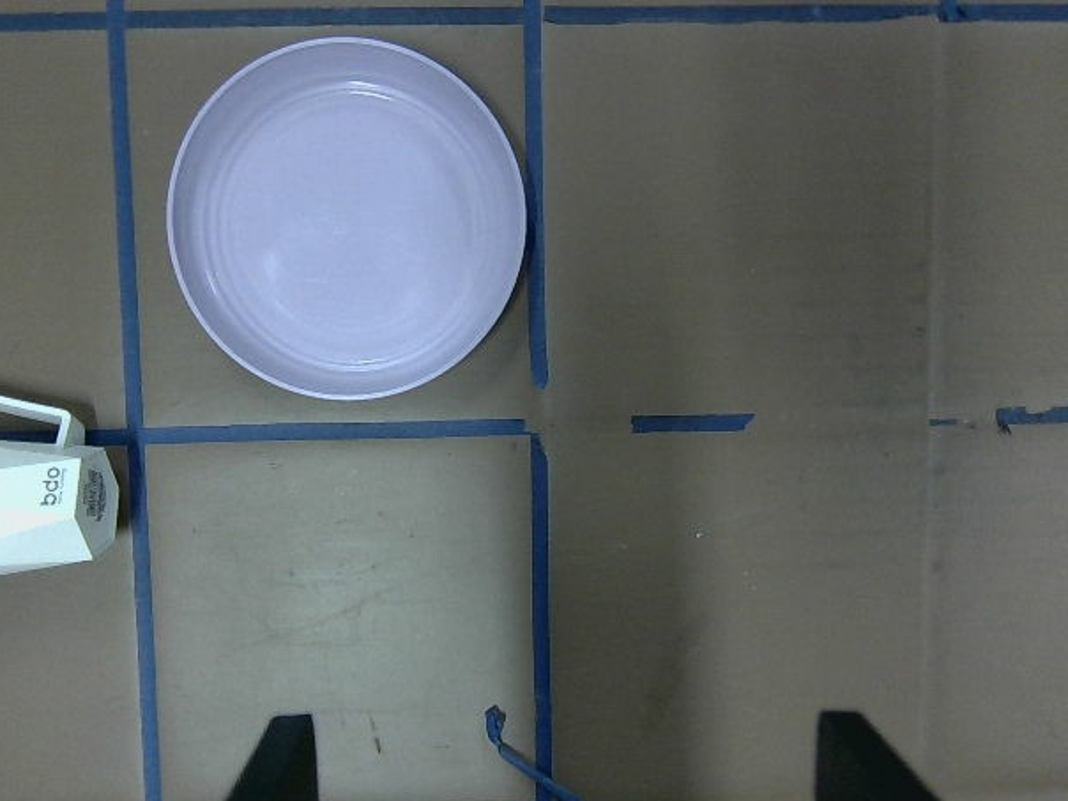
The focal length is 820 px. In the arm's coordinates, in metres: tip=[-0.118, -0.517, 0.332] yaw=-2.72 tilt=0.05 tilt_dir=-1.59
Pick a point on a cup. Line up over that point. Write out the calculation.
Cup: at (16, 513)
Where the gripper would land: (516, 488)
Error right in the picture ≈ -0.261 m
Error up in the picture ≈ -0.001 m
Picture right, in the arm's axes = (cos(yaw), sin(yaw)) = (cos(-2.72), sin(-2.72)) = (-0.912, -0.409)
Picture up, in the arm's axes = (-sin(yaw), cos(yaw)) = (0.409, -0.912)
Move = error right × picture right + error up × picture up = -0.261 × (-0.912, -0.409) + (-0.001) × (0.409, -0.912) = (0.238, 0.108) m
New position = tip + move = (-0.118, -0.517) + (0.238, 0.108) = (0.120, -0.409) m
Distance to move = √(0.238² + 0.108²) = 0.261 m
Lined up before moving (within 0.02 m)? 0.261 ≥ 0.02, so no
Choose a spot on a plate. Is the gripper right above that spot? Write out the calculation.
Plate: at (347, 216)
Where the gripper would land: (516, 488)
Error right in the picture ≈ -0.097 m
Error up in the picture ≈ 0.162 m
Picture right, in the arm's axes = (cos(yaw), sin(yaw)) = (cos(-2.72), sin(-2.72)) = (-0.912, -0.409)
Picture up, in the arm's axes = (-sin(yaw), cos(yaw)) = (0.409, -0.912)
Move = error right × picture right + error up × picture up = -0.097 × (-0.912, -0.409) + 0.162 × (0.409, -0.912) = (0.155, -0.108) m
New position = tip + move = (-0.118, -0.517) + (0.155, -0.108) = (0.037, -0.625) m
Distance to move = √(0.155² + (-0.108)²) = 0.189 m
Lined up (within 0.02 m)? 0.189 ≥ 0.02, so no
